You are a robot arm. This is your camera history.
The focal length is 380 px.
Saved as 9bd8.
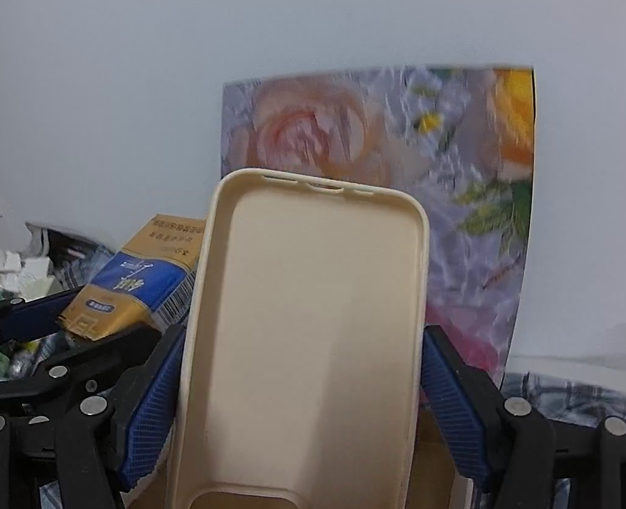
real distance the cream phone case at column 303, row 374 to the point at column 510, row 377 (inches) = 11.4
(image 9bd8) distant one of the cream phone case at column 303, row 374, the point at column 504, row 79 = point at column 504, row 79
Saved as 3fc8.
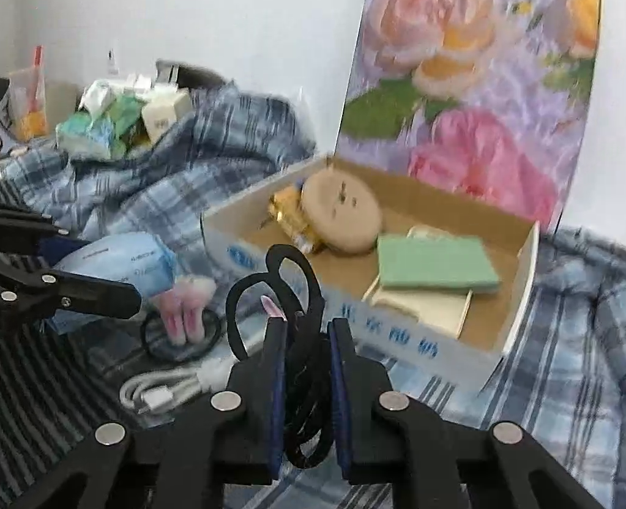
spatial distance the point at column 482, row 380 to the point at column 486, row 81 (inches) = 12.2
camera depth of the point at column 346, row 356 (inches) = 3.7
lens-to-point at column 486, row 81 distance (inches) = 13.5
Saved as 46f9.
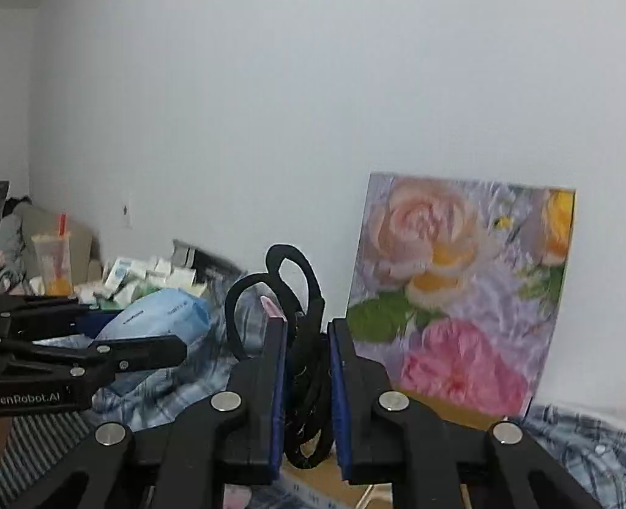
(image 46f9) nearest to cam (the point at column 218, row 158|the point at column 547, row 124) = point at column 547, row 124
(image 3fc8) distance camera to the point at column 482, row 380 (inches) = 7.7
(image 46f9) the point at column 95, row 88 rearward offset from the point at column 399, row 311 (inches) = 26.5
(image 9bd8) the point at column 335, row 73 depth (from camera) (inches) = 12.0
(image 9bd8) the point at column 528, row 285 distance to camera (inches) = 13.0
